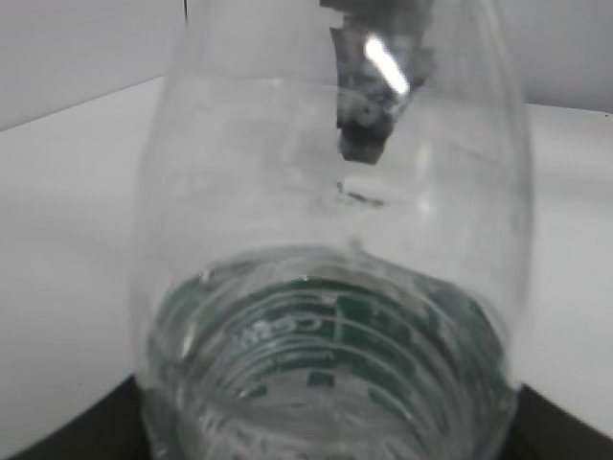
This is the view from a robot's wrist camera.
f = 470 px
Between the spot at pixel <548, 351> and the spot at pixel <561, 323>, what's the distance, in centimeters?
~2.4 cm.
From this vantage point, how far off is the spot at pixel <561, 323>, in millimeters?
~229 mm.
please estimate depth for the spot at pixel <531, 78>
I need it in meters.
~0.538 m.
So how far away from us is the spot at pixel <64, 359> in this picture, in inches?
~7.7 in.
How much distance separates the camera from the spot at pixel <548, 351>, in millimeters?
~212 mm.
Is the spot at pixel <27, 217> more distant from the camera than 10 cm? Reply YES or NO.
YES.
